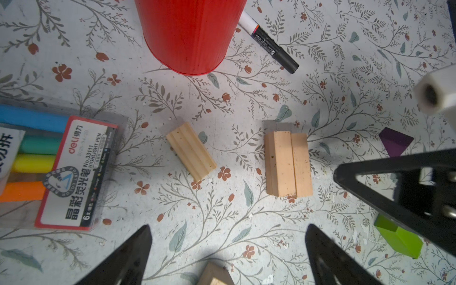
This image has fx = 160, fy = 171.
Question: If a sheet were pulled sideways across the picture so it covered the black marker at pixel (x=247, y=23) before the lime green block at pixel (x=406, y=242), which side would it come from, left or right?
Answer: left

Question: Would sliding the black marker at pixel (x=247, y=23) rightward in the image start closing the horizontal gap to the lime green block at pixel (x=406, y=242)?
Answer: yes

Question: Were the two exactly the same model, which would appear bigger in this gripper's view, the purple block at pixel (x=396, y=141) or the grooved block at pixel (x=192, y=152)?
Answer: the grooved block

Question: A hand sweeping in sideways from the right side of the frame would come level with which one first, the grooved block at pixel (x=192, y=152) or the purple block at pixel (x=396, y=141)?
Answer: the purple block

